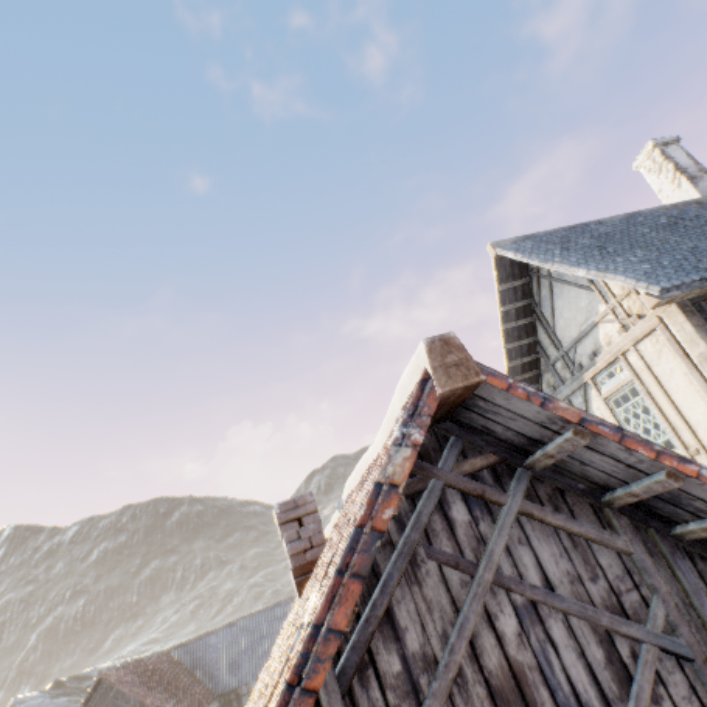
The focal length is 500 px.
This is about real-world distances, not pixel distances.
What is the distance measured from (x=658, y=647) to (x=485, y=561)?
1.02 metres

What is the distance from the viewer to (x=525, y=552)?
294cm

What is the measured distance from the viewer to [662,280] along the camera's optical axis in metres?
6.94

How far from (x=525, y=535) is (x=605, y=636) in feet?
2.09

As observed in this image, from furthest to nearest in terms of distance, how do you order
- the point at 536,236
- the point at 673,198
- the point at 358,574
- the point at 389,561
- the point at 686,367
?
1. the point at 673,198
2. the point at 536,236
3. the point at 686,367
4. the point at 389,561
5. the point at 358,574

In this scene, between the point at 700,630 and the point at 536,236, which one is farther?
the point at 536,236

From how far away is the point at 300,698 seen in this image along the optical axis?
1.94 m

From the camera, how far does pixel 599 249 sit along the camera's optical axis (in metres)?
9.01

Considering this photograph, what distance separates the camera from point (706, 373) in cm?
719

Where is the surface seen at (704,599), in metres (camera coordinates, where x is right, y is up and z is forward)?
(2.04, -1.43, 2.91)

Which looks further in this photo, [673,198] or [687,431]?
[673,198]

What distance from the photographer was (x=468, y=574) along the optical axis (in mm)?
2834

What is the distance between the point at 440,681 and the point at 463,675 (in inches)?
5.7

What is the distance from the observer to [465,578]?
2827 millimetres

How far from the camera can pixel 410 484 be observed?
3029mm

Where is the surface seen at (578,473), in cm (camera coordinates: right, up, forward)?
(138, -73, 304)

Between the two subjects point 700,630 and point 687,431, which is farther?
point 687,431

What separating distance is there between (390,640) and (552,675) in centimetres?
88

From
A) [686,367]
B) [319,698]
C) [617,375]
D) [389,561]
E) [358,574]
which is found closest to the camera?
[358,574]

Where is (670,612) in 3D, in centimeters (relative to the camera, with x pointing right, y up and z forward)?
(180, -147, 285)

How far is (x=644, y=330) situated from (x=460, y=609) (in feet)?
22.5

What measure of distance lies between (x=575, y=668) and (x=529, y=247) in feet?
27.1

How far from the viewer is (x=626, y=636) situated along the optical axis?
2.78m
